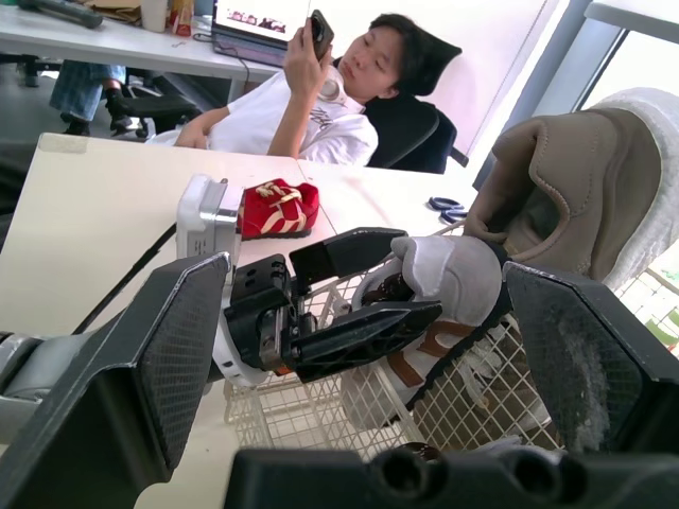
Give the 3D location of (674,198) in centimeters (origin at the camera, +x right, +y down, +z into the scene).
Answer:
(17.0, -2.7, 20.6)

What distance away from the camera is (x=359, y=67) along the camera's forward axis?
98.8 cm

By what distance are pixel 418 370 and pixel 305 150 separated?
0.77 metres

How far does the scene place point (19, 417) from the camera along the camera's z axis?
0.21 m

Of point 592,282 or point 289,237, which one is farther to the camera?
point 289,237

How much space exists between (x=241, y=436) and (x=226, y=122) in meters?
0.81

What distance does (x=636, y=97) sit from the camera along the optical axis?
8.63 inches

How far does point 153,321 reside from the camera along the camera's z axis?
0.07m

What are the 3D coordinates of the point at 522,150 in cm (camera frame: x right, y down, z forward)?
(9.9, -5.5, 22.1)

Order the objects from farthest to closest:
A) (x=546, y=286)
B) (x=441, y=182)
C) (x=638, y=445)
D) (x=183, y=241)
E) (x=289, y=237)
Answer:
(x=441, y=182) > (x=289, y=237) > (x=183, y=241) > (x=546, y=286) > (x=638, y=445)

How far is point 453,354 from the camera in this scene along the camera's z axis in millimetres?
243

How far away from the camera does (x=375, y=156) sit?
38.86 inches

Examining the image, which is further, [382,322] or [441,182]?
[441,182]

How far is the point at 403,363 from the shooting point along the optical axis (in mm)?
249

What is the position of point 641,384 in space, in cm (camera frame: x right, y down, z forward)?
(4.5, 2.0, 6.0)

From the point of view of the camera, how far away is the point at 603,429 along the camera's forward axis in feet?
0.22

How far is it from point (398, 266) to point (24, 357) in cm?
21.9

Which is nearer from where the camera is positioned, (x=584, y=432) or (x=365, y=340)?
(x=584, y=432)

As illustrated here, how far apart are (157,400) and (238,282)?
166mm

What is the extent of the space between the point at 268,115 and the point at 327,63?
0.20 m

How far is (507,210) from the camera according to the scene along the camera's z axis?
0.787ft

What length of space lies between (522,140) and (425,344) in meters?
0.12

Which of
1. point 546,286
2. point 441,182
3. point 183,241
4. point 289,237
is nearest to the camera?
point 546,286
